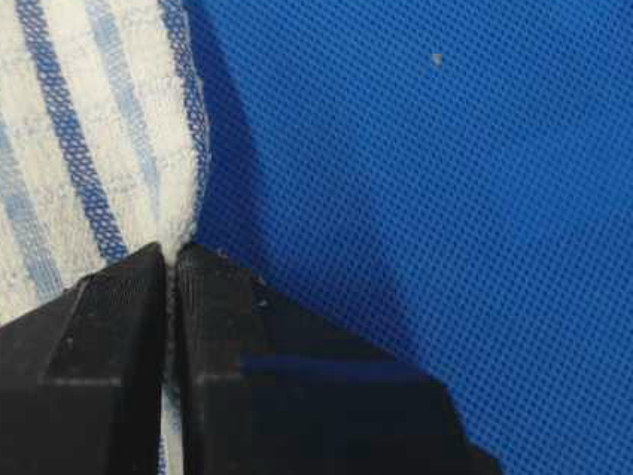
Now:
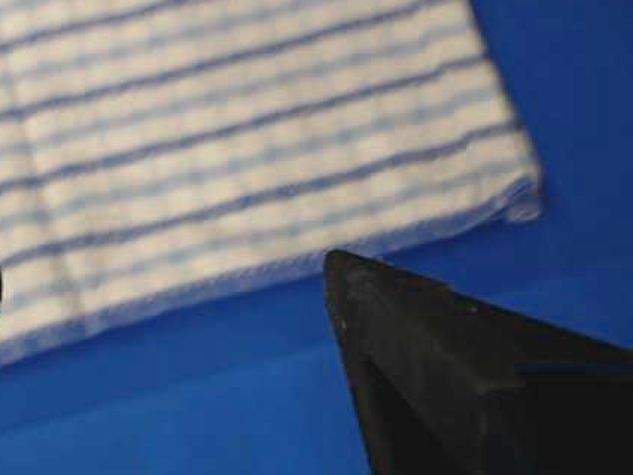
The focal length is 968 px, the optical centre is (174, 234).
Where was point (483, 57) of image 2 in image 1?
out of view
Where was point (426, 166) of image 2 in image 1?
out of view
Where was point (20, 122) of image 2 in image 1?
out of view
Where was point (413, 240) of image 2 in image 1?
out of view
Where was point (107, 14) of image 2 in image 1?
out of view
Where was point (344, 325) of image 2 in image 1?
on the gripper
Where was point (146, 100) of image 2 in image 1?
out of view
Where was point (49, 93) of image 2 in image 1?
out of view
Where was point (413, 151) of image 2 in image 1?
out of view
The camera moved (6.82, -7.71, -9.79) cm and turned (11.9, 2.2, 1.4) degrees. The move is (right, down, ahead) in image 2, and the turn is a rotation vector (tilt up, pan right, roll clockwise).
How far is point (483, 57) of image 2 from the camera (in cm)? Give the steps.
Same point in image 1: out of view, so can't triangulate
Estimated depth ≈ 33.9 cm
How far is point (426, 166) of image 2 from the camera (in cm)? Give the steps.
Same point in image 1: out of view, so can't triangulate
Estimated depth ≈ 32.6 cm
